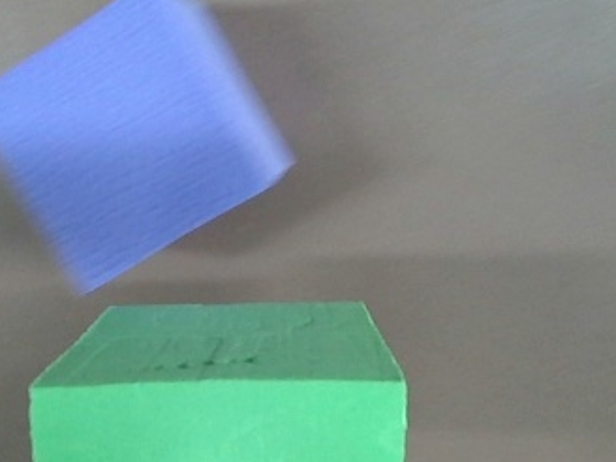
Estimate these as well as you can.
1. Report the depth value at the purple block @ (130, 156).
0.185 meters.
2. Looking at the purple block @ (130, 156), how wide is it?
0.058 meters.
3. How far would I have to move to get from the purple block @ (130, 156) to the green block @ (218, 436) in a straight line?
0.092 meters.
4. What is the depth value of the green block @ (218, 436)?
0.115 meters.
